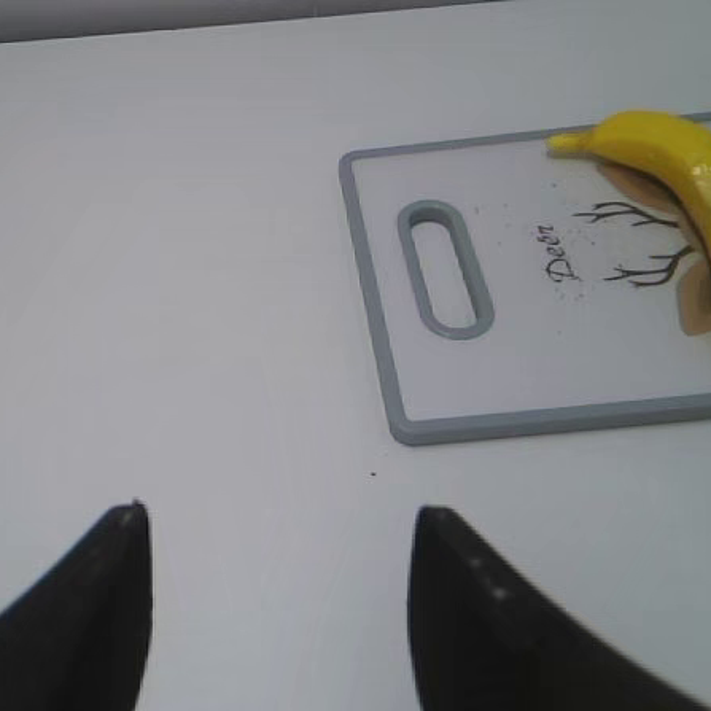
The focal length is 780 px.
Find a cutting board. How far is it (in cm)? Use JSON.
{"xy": [520, 279], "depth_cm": 44.4}
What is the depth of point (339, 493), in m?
0.38
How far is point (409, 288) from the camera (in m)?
0.45
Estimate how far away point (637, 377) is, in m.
0.40
